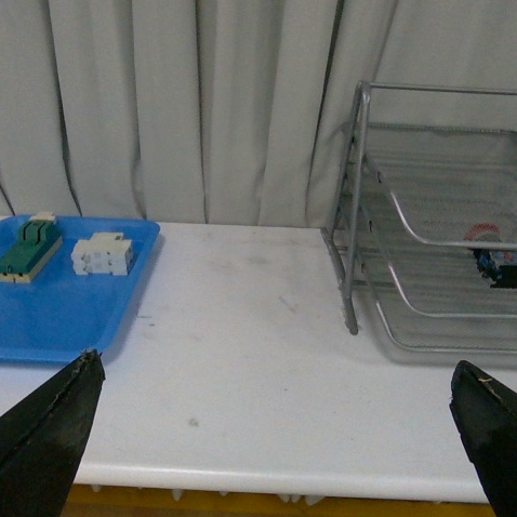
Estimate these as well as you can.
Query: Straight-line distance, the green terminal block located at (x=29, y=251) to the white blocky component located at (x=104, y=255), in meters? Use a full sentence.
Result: The 3D distance between the green terminal block located at (x=29, y=251) and the white blocky component located at (x=104, y=255) comes to 0.110 m.
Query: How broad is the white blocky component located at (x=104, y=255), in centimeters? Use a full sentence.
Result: A gripper closing on the white blocky component located at (x=104, y=255) needs an opening of about 8.2 cm.
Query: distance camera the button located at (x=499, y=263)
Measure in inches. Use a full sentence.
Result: Along the camera's viewing axis, the button located at (x=499, y=263) is 19.9 in out.
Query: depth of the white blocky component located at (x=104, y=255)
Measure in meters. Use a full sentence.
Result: Measured from the camera, the white blocky component located at (x=104, y=255) is 0.582 m away.
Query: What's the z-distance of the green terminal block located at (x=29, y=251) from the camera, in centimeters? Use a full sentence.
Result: The range from the camera to the green terminal block located at (x=29, y=251) is 59.7 cm.
